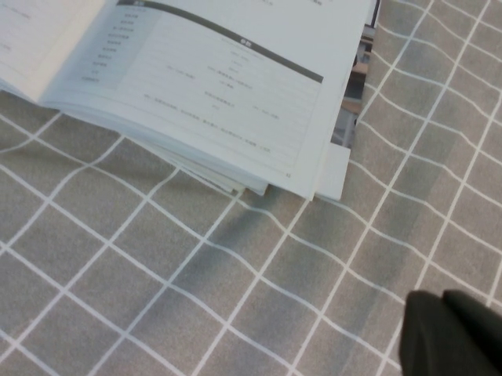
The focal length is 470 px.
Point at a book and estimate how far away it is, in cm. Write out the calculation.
Position in the image: (227, 86)
Edge pixels: (26, 99), (343, 99)
Size in pixels = 343 - 26 = 317 px
True size: about 23.4 cm
Distance = focal length * true size / size in pixels = 470 * 23.4 / 317 = 34.7 cm
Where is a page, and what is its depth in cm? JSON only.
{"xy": [41, 30], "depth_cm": 35.2}
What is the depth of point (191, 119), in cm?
33.4
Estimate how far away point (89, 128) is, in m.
0.340
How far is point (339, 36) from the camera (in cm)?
40.6
